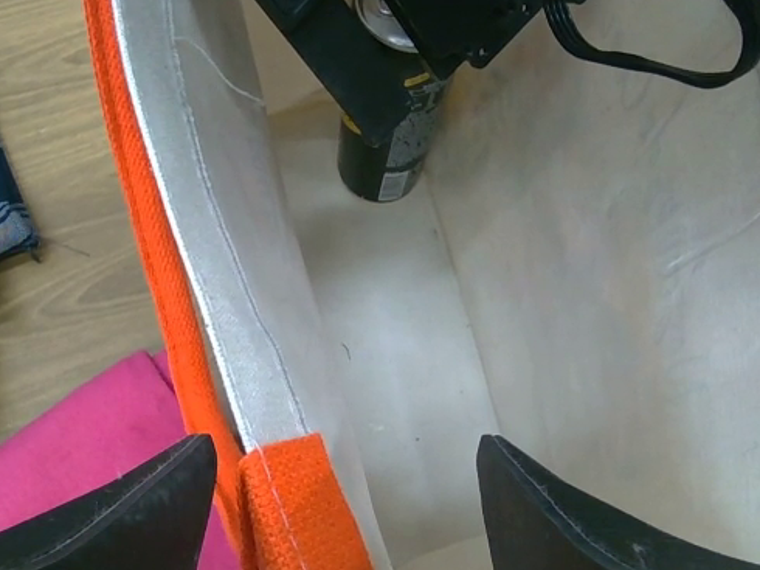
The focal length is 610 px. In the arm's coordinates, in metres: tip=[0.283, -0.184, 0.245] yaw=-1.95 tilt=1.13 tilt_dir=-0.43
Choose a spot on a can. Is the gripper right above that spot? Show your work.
Can: pixel (377, 171)
Where the gripper would land: (340, 456)
Offset right in the picture ≈ 0.030 m
Offset up in the picture ≈ 0.194 m
Picture right, in the arm's axes = (cos(yaw), sin(yaw)) = (cos(-1.95), sin(-1.95)) = (-0.370, -0.929)
Picture up, in the arm's axes = (-sin(yaw), cos(yaw)) = (0.929, -0.370)
Move = offset right · picture right + offset up · picture up = 0.030 · (-0.370, -0.929) + 0.194 · (0.929, -0.370) = (0.169, -0.100) m
New position = tip + move = (0.283, -0.184) + (0.169, -0.100) = (0.452, -0.284) m
Distance to move = √(0.169² + (-0.100)²) = 0.196 m
Lined up (within 0.02 m)? 0.196 ≥ 0.02, so no
